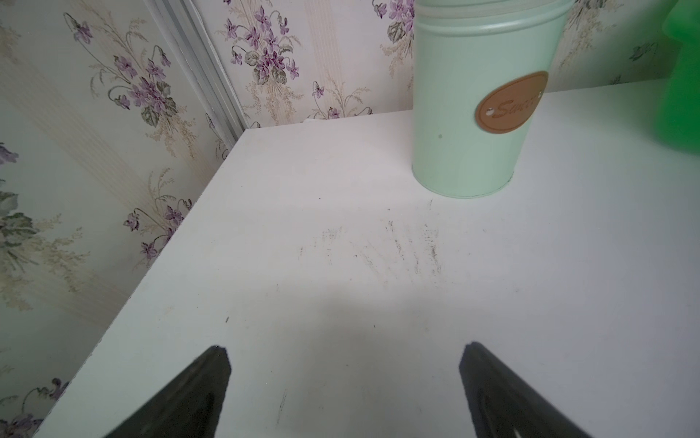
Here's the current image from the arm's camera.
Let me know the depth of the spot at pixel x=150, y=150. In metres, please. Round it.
0.33m
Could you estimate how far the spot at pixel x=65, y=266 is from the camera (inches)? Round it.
9in
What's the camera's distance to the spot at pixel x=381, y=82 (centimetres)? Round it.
40cm
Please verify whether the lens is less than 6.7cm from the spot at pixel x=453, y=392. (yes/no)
no
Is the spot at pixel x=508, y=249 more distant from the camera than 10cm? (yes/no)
yes
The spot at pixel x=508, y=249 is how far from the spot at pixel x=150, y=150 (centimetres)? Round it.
43cm
